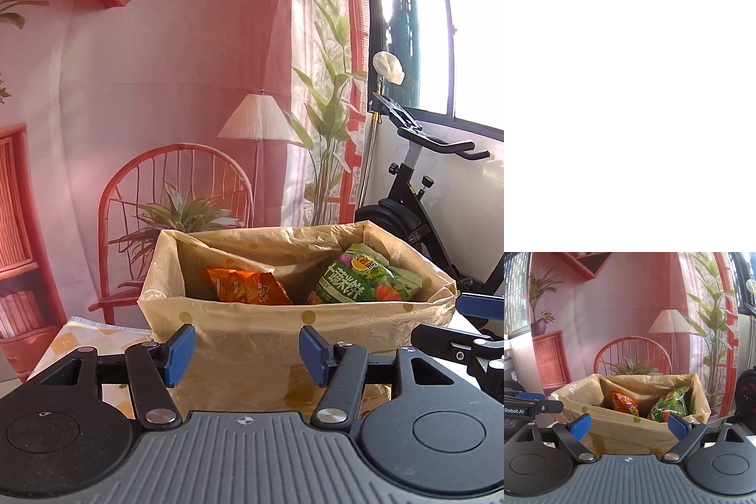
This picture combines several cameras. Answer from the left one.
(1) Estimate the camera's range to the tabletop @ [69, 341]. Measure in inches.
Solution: roughly 17.3 in
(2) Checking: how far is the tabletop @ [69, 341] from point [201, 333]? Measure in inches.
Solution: roughly 15.7 in
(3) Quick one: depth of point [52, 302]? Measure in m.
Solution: roughly 0.522 m
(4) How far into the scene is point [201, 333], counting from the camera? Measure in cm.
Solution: roughly 19.4 cm
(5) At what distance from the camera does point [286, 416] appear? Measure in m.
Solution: roughly 0.059 m
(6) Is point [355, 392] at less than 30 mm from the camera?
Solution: no
